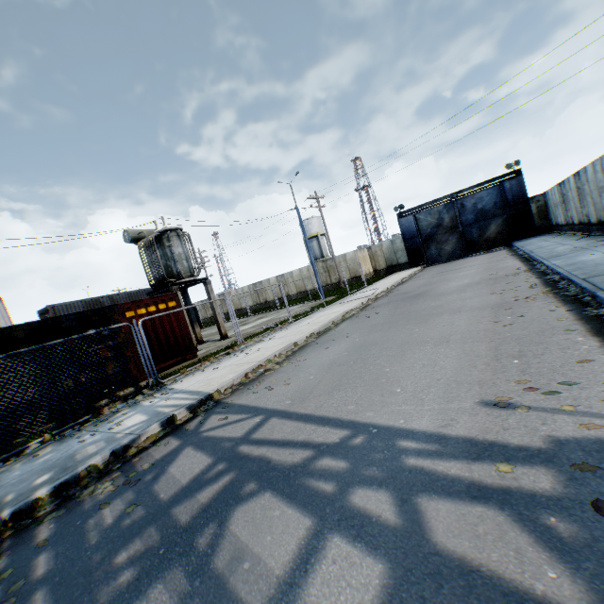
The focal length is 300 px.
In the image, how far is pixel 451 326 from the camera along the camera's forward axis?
24.4 ft

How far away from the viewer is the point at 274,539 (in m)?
2.62

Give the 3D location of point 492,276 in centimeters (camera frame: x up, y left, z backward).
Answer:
(107, -813, -1291)

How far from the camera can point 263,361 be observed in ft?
28.8

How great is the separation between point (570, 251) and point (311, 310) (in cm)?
1257

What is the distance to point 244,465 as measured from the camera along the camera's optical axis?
391 centimetres

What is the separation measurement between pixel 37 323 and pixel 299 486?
32.5 feet

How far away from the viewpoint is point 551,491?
2303 millimetres

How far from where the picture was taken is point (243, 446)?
442cm

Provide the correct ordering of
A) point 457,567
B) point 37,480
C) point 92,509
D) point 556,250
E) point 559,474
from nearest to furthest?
point 457,567 → point 559,474 → point 92,509 → point 37,480 → point 556,250

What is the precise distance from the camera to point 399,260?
109 feet

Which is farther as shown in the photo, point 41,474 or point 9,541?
point 41,474

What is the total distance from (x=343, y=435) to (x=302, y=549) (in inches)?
63.6

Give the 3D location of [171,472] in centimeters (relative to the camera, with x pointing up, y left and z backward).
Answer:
(-242, 186, -430)

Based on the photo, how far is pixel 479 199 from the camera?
2850 centimetres

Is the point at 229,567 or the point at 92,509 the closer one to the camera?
the point at 229,567

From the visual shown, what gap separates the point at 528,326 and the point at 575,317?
0.75 m

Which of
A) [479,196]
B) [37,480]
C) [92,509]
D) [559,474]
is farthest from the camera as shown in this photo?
[479,196]

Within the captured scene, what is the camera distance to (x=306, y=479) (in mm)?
3273

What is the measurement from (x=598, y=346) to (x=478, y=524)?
371 centimetres

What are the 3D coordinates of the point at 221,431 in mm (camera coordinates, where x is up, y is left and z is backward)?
(-2227, 1385, -5184)

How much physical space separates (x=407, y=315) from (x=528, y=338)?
487 centimetres

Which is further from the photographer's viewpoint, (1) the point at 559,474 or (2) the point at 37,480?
(2) the point at 37,480
